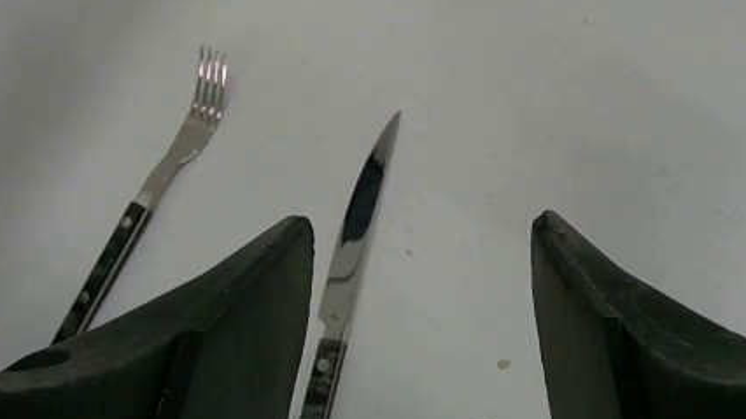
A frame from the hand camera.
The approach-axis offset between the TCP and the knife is 3 inches.
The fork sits 12 inches from the gripper's fingertips.
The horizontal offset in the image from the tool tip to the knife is 2 inches to the left.
